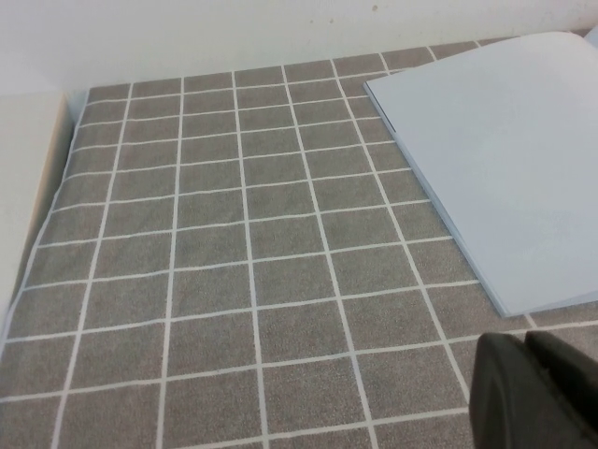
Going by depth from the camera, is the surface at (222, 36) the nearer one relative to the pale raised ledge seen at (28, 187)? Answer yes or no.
no

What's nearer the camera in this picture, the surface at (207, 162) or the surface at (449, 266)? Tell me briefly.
The surface at (449, 266) is the nearer one.

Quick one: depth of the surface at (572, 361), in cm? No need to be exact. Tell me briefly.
Its depth is about 10 centimeters.

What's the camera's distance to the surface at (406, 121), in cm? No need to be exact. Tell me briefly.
About 47 centimeters from the camera.

